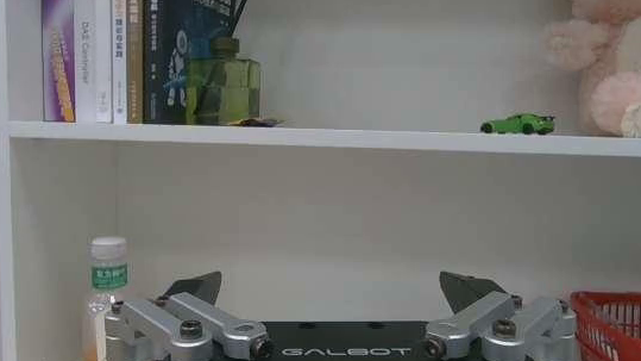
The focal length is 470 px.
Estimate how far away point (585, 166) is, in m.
0.690
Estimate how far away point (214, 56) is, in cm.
62.2
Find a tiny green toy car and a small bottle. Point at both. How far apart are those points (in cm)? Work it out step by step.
Tiny green toy car: pixel (517, 124), depth ≈ 52.9 cm
Small bottle: pixel (106, 278), depth ≈ 56.1 cm
Difference across the image ≈ 51.3 cm
Depth difference = 56.1 - 52.9 = 3.2 cm
Distance = √(difference across the image² + depth difference²) = √(51.3² + 3.2²) = 51.4 cm
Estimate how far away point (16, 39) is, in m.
0.536
